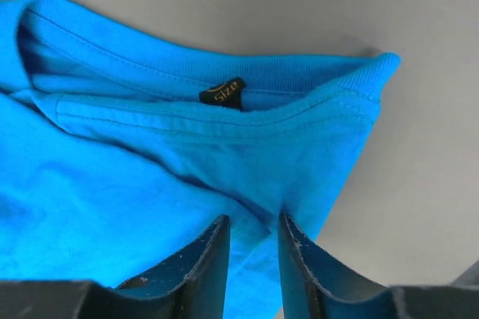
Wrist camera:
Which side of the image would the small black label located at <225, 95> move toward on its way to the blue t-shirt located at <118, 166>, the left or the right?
left

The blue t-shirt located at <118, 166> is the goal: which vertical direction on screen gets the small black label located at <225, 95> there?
down

